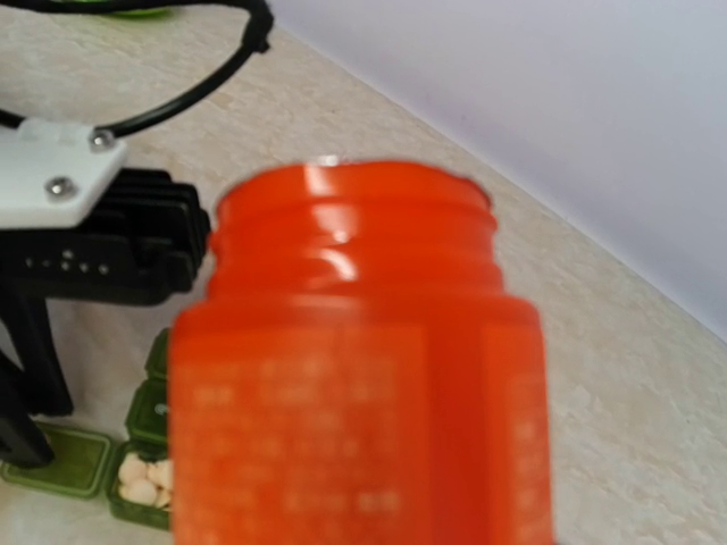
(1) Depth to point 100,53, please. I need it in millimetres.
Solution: 479 millimetres.
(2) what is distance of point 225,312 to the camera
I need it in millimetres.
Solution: 63 millimetres.
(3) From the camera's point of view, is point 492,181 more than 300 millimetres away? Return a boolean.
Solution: True
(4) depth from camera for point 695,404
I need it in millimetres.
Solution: 397 millimetres.
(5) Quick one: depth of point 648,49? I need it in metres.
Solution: 0.465 metres.
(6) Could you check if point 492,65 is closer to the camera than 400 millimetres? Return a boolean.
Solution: False
